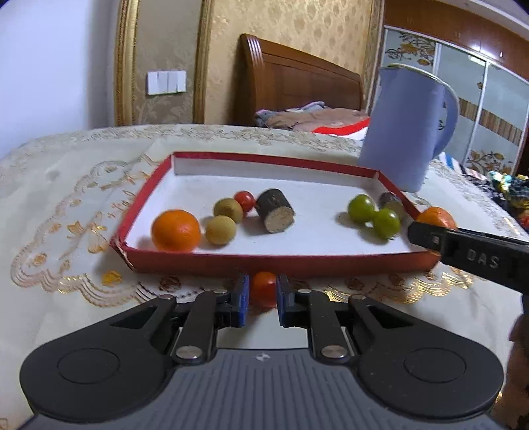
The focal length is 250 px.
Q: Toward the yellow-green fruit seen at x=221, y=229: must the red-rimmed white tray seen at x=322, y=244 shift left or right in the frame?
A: left
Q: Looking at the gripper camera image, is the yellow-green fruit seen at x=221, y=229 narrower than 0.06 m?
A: yes
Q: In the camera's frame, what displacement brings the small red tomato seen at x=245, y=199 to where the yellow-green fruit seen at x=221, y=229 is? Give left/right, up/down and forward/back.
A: 0.019 m to the left, 0.030 m down, 0.041 m back
